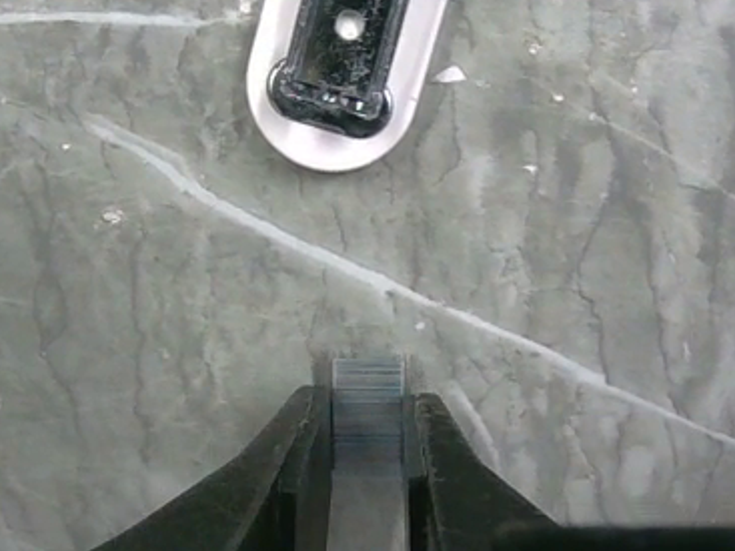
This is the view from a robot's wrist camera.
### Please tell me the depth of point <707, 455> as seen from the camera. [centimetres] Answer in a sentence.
Relative to the camera, point <707, 455> sits at a depth of 16.1 centimetres.

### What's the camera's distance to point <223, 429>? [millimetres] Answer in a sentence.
Relative to the camera, point <223, 429> sits at a depth of 156 millimetres.

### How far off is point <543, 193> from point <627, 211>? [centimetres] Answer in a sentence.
In the real scene, point <627, 211> and point <543, 193> are separated by 1.6 centimetres, point to point.

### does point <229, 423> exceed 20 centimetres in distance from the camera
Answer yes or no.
no

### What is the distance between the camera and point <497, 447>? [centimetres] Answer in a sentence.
In camera coordinates, point <497, 447> has a depth of 15.9 centimetres.

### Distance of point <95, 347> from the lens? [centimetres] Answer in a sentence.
Measured from the camera, point <95, 347> is 15.3 centimetres away.

